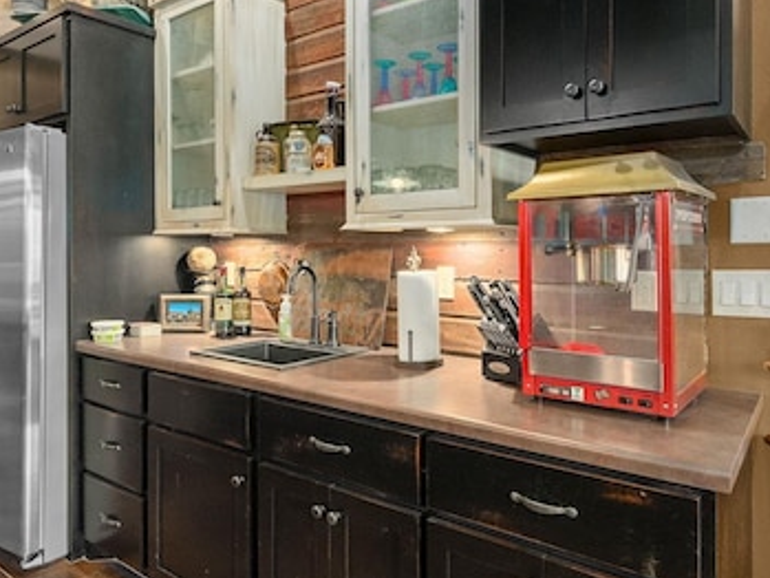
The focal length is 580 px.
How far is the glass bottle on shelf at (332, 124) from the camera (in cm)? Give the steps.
Opposite edges: (336, 81), (335, 167)
Real size ≈ 34.5 cm
Size in the image = √((336 - 335)² + (167 - 81)²) = 86 px
Depth = focal length · real size / size in the image = 580 · 34.5 / 86 = 232.7 cm
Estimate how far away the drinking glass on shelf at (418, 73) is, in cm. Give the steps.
Opposite edges: (418, 50), (418, 97)
Real size ≈ 16.4 cm
Size in the image = 97 - 50 = 47 px
Depth = focal length · real size / size in the image = 580 · 16.4 / 47 = 202.4 cm
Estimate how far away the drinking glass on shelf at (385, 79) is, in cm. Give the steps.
Opposite edges: (386, 58), (382, 105)
Real size ≈ 16.7 cm
Size in the image = √((386 - 382)² + (105 - 58)²) = 47 px
Depth = focal length · real size / size in the image = 580 · 16.7 / 47 = 206.1 cm
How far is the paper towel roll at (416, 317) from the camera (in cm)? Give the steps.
Opposite edges: (416, 270), (419, 364)
Real size ≈ 31.7 cm
Size in the image = √((419 - 416)² + (364 - 270)²) = 94 px
Depth = focal length · real size / size in the image = 580 · 31.7 / 94 = 195.6 cm
